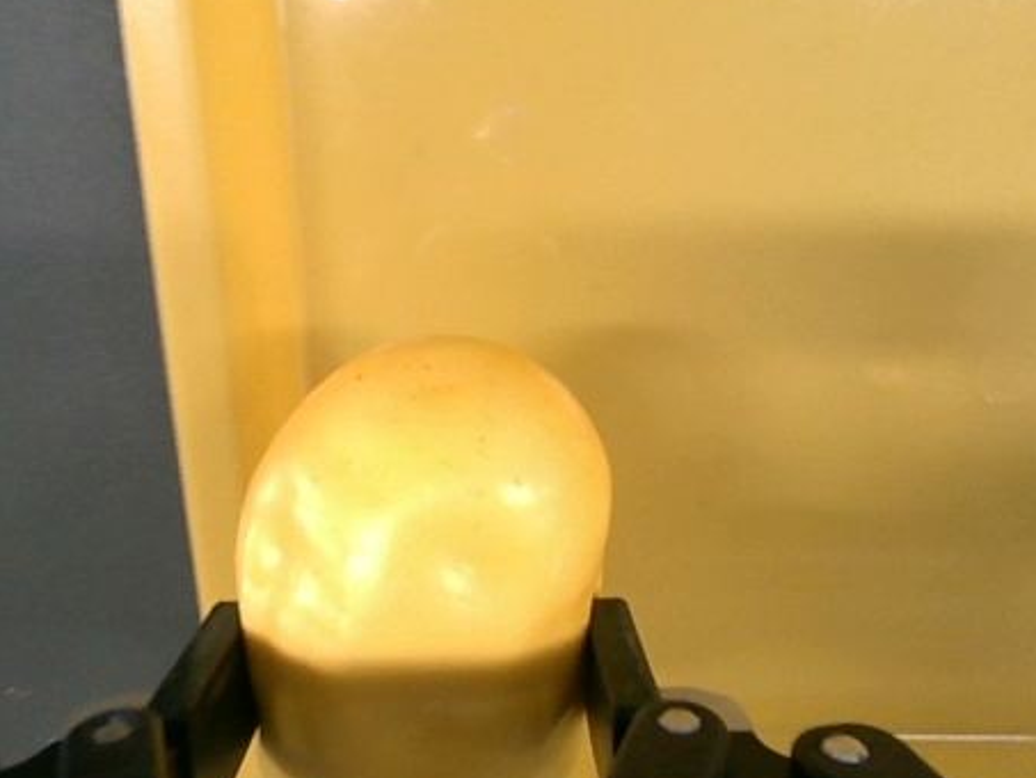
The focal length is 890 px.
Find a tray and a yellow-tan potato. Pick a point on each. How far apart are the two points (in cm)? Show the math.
Tray: pixel (769, 200), depth ≈ 20.7 cm
Yellow-tan potato: pixel (428, 520), depth ≈ 13.5 cm
Offset in the image plane ≈ 9.7 cm
Depth offset = 20.7 - 13.5 = 7.2 cm
Total distance = √(offset in the image plane² + depth offset²) = √(9.7² + 7.2²) = 12.1 cm
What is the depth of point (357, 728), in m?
0.14
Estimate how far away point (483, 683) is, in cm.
13.7
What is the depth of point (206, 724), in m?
0.13
